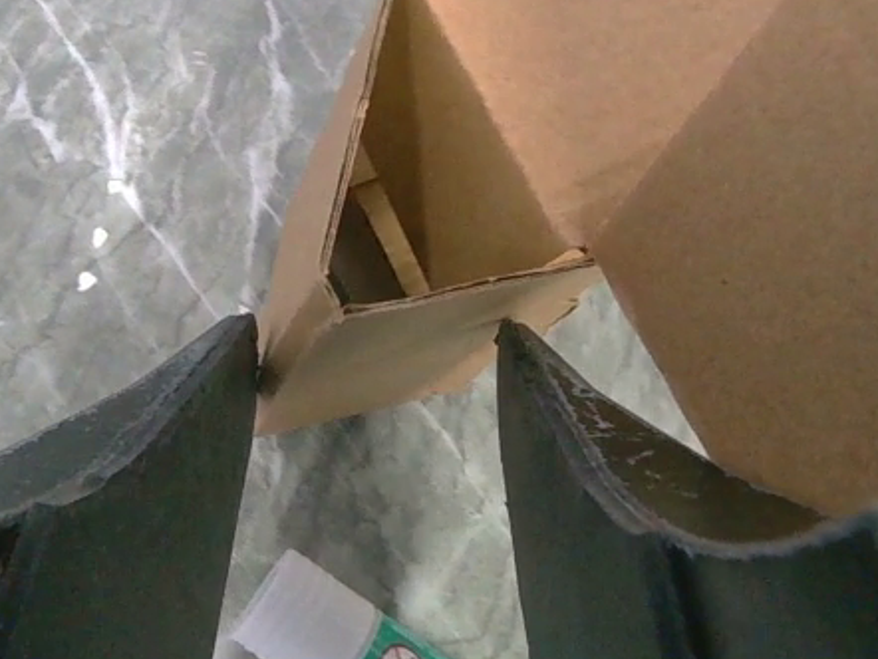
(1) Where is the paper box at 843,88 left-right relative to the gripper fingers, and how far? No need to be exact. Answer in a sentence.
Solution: It's 45 millimetres right.
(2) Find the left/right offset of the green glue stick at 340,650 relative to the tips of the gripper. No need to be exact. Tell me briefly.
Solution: Estimate: 7 millimetres left.
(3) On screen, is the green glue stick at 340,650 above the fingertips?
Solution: No.
